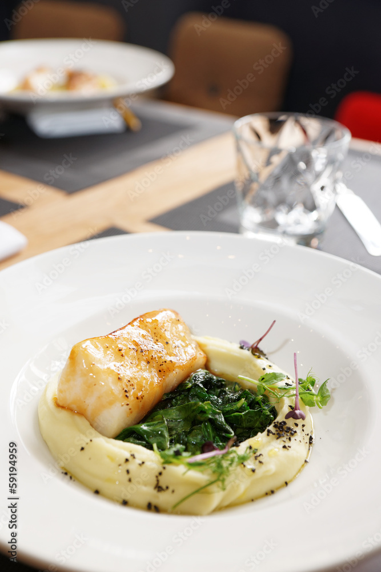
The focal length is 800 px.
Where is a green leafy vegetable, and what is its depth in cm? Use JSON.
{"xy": [202, 416], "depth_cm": 42.6}
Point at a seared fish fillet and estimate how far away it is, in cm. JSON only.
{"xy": [128, 370], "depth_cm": 42.6}
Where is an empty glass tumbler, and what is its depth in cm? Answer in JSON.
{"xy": [288, 174], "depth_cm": 58.8}
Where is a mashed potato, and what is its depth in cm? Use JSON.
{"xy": [175, 481], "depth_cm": 38.3}
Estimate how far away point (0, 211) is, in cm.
61.9
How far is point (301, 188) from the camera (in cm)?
59.3
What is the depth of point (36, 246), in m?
0.571
